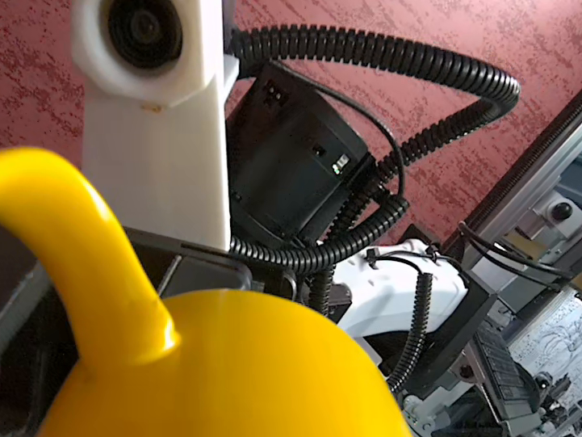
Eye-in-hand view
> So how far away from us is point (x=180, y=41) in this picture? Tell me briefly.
Point (x=180, y=41) has a depth from the camera of 5.3 in.
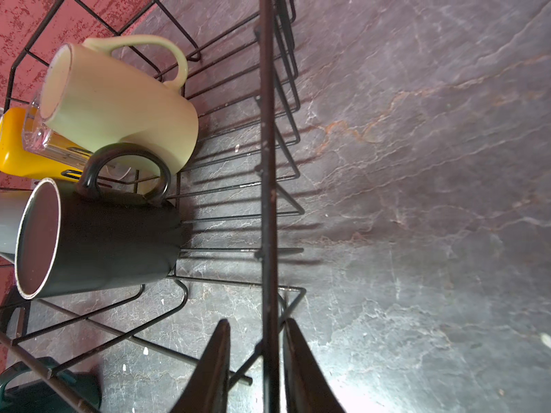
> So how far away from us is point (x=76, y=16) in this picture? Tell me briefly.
Point (x=76, y=16) has a depth from the camera of 14.4 in.
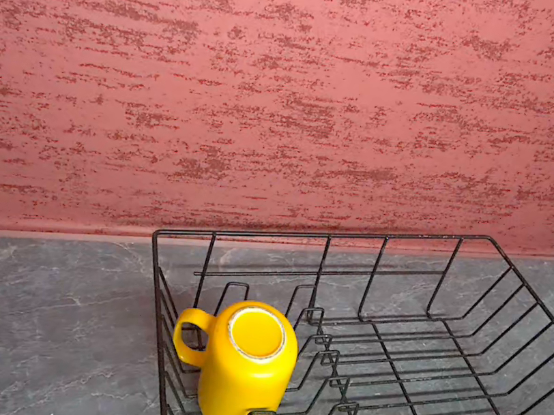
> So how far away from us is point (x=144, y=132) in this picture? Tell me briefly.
Point (x=144, y=132) has a depth from the camera of 21.2 in.
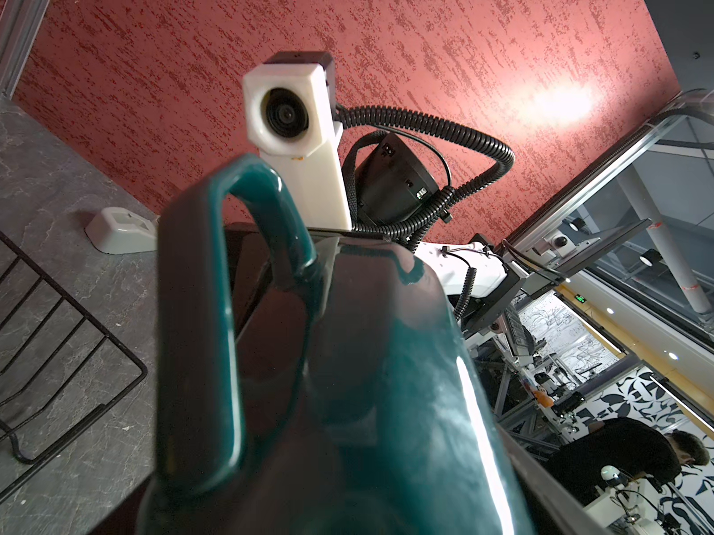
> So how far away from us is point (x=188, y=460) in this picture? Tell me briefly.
Point (x=188, y=460) has a depth from the camera of 1.8 in.
